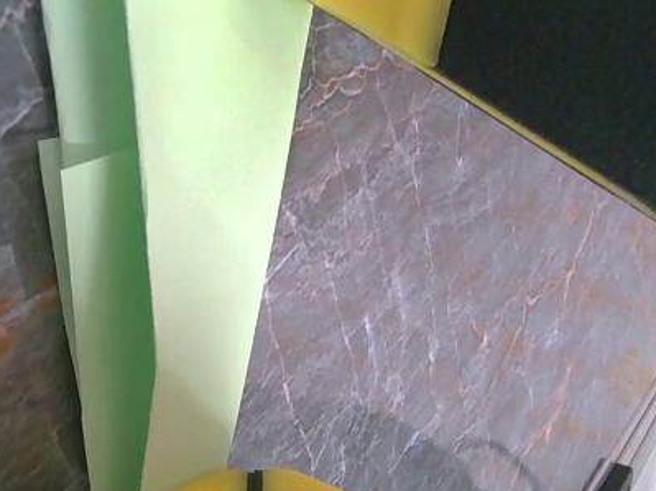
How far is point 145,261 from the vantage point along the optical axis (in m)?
0.08

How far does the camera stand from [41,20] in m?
0.06

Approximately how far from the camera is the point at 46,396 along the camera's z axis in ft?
0.23

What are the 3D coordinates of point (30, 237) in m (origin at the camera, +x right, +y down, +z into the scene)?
(-0.032, -0.001, 0.066)

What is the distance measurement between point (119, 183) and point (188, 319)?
22 millimetres

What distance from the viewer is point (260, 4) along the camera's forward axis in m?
0.09

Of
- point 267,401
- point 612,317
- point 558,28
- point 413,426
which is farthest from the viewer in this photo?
point 612,317

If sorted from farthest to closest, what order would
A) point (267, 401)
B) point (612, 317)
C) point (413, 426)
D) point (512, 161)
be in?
point (612, 317) → point (512, 161) → point (413, 426) → point (267, 401)

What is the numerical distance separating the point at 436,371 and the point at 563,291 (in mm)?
110

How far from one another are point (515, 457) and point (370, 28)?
211 mm

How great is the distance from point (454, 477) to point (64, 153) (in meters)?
0.16

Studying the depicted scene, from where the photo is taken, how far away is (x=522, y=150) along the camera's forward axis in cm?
19.1

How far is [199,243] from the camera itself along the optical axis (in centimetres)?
8.4

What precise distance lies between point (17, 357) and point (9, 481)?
15 millimetres

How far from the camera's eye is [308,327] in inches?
4.49

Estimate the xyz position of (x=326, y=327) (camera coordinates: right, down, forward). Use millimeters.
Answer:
(-1, 15, 119)

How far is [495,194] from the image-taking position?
7.07 inches

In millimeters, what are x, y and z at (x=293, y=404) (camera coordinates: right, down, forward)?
(-6, 28, 114)

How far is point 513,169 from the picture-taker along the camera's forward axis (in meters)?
0.19

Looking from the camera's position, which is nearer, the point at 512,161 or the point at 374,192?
the point at 374,192

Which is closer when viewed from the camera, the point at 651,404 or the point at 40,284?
the point at 40,284

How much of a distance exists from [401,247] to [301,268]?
0.117 ft

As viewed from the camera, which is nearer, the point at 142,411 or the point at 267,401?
the point at 142,411
